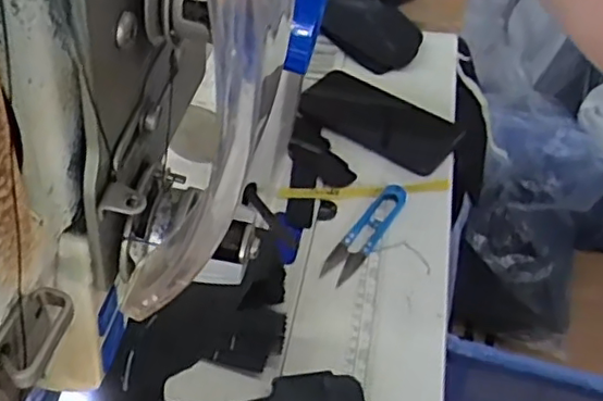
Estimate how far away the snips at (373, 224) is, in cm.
56.0
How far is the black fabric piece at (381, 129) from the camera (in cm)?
65.8
